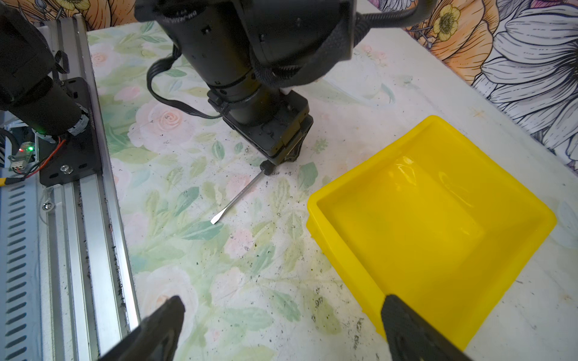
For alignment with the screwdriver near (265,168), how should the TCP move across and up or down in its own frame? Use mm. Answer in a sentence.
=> The alignment correction needed for the screwdriver near (265,168) in the gripper's own frame is 23 millimeters to the left and 20 millimeters down.
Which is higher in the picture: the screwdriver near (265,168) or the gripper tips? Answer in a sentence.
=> In the picture, the screwdriver near (265,168) appears higher than the gripper tips.
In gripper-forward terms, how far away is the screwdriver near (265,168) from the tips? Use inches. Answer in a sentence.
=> Along the gripper's pointing direction, the screwdriver near (265,168) lies ahead of the fingertips by 8.5 inches.
